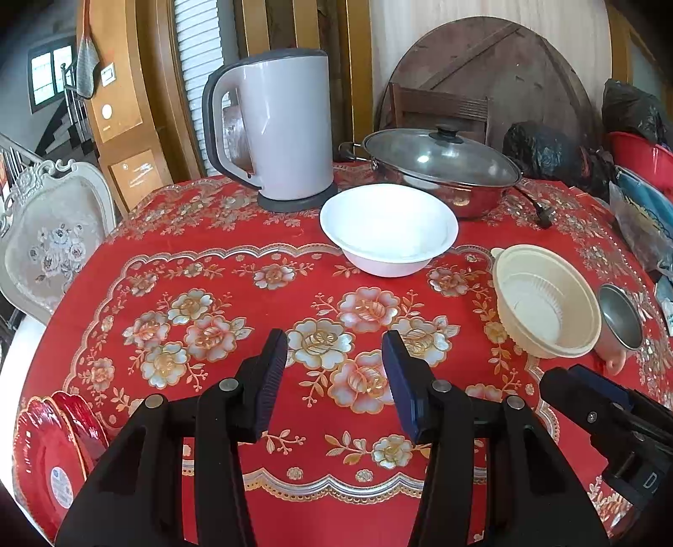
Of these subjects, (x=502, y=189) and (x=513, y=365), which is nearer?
(x=513, y=365)

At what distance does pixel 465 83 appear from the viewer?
69.1cm

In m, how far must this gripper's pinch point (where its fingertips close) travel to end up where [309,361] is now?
0.099

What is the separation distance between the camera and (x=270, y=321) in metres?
0.251

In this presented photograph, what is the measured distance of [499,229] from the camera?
1.117ft

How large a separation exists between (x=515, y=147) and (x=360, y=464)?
881 mm

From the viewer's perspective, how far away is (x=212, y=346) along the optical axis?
0.758 feet

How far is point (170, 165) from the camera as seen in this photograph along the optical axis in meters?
0.823

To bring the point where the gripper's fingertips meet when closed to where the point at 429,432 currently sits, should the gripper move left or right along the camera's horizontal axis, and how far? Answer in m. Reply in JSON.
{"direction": "right", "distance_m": 0.029}

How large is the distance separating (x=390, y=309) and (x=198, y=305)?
21.3 centimetres

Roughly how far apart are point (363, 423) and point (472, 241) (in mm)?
276

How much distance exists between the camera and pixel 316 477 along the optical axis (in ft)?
0.485

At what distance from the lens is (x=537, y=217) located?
1.206 ft

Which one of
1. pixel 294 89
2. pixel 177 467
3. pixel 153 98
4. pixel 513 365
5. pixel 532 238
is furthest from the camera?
pixel 153 98

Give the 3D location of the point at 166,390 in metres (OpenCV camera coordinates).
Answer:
(-0.161, 0.111, 0.195)

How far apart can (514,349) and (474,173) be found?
325 mm

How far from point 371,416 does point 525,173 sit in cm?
79.5

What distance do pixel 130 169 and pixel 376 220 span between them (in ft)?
3.643

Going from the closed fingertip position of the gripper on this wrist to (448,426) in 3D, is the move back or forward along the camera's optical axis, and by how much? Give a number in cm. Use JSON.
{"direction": "back", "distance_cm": 7.2}

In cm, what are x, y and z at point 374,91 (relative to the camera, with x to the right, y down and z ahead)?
(15.5, -68.8, 78.4)

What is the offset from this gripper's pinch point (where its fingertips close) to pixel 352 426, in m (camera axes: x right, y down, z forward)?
(0.015, 0.081, 0.046)

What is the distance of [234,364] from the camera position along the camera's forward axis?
217 mm

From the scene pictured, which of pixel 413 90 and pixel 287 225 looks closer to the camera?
pixel 287 225

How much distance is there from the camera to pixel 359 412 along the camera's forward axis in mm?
184

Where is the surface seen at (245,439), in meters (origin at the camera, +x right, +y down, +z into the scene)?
(-0.027, 0.050, 0.065)

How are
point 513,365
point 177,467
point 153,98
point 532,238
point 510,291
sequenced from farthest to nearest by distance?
1. point 153,98
2. point 532,238
3. point 510,291
4. point 513,365
5. point 177,467

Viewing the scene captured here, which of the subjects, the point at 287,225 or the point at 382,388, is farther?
the point at 287,225
